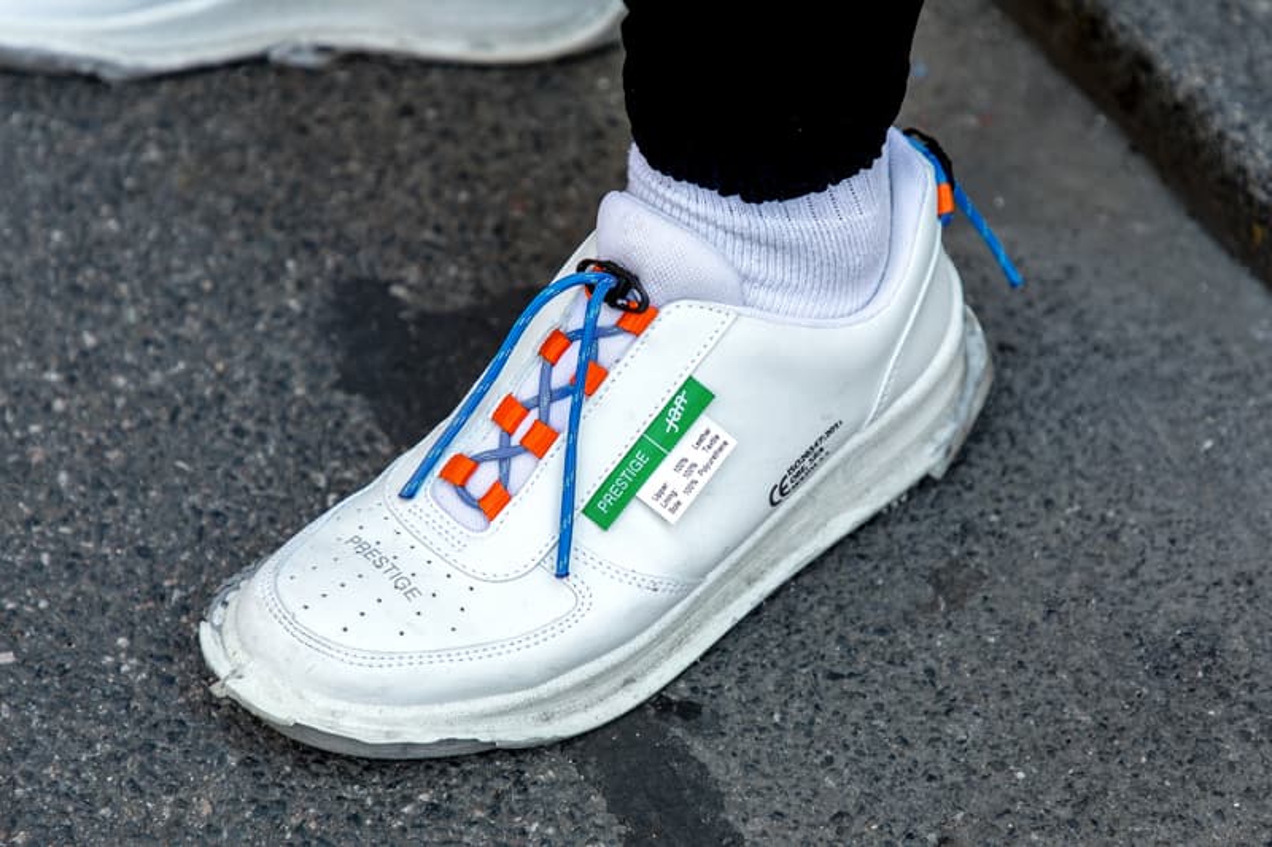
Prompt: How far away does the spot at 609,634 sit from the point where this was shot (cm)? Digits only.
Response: 72.5

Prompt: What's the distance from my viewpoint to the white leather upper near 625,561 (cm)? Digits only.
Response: 72.4

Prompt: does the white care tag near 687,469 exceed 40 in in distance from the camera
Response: No.

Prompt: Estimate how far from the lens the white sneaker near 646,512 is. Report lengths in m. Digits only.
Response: 0.724

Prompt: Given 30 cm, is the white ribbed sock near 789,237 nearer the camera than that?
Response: No.

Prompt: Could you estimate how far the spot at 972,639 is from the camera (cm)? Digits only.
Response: 77.0

